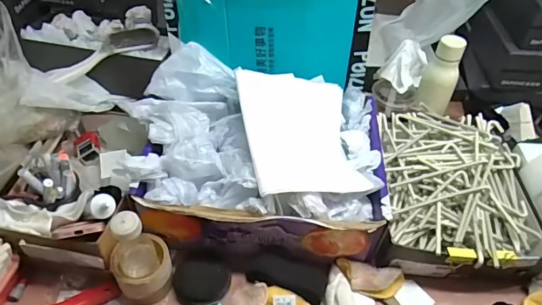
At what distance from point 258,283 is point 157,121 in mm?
313

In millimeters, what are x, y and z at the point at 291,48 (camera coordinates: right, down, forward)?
(36, -184, 762)

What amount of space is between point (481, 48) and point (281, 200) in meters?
0.669

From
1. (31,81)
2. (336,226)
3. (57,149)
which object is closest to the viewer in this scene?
(336,226)

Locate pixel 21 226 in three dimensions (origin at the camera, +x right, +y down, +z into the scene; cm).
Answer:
(-39.5, 11.6, 64.9)

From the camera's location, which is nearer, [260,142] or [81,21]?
[260,142]

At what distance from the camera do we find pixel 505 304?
66.9 centimetres

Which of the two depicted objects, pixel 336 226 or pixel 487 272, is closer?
pixel 336 226

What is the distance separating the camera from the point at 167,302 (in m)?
0.686

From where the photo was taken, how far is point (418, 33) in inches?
41.42

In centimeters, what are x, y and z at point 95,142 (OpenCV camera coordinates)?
(-35.0, -2.0, 83.2)

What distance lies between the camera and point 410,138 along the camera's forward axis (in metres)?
0.834

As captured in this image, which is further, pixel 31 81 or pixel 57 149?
pixel 57 149

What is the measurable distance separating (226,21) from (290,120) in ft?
0.674

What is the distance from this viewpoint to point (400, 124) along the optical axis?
2.814 ft

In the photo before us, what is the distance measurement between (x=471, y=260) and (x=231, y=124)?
0.445 m

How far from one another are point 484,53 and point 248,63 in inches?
22.90

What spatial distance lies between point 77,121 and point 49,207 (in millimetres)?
201

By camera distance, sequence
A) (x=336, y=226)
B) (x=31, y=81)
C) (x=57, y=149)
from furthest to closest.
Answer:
(x=57, y=149)
(x=31, y=81)
(x=336, y=226)

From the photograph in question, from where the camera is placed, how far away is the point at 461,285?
0.711 meters

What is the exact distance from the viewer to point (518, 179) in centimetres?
77.0

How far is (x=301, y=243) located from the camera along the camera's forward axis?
681 mm

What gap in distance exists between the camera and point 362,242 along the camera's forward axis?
0.675 m
